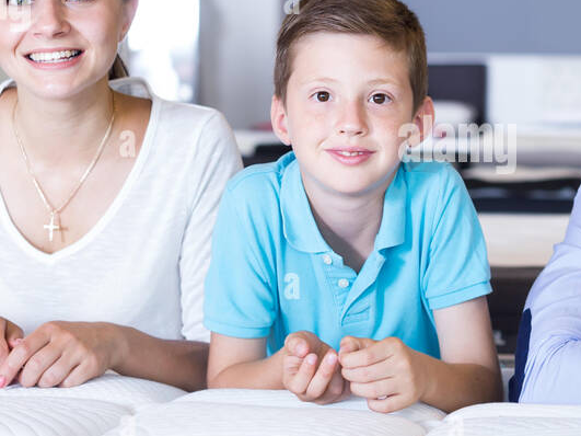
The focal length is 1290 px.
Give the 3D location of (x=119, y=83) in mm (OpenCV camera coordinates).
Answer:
(-240, -191, 1880)

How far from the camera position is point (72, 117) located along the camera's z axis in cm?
171

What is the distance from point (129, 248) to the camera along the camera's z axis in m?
1.70

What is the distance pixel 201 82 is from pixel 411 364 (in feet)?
24.0

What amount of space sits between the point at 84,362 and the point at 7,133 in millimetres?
459

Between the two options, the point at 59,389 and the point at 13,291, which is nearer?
the point at 59,389

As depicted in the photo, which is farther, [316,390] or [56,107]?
[56,107]

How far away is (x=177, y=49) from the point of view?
8.27 metres

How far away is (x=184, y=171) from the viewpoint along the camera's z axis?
1.71 m

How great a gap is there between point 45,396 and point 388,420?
1.12 feet

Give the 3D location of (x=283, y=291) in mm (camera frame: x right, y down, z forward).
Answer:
(-7, 87, 1539)

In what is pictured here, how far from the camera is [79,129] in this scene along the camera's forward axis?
5.66ft

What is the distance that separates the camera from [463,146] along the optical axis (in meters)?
5.78

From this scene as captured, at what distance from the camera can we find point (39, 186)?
5.68 feet

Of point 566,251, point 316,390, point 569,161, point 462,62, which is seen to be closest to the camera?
point 316,390

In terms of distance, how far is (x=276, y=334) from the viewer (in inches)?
62.6

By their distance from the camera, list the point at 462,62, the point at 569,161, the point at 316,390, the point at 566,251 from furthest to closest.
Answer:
the point at 462,62, the point at 569,161, the point at 566,251, the point at 316,390

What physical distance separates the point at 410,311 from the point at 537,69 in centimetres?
652

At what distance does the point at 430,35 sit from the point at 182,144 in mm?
6373

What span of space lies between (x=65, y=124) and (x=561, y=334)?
0.70 metres

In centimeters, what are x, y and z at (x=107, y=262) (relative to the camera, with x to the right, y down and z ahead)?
(-23, 6, 169)

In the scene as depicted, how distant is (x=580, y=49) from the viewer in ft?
25.5
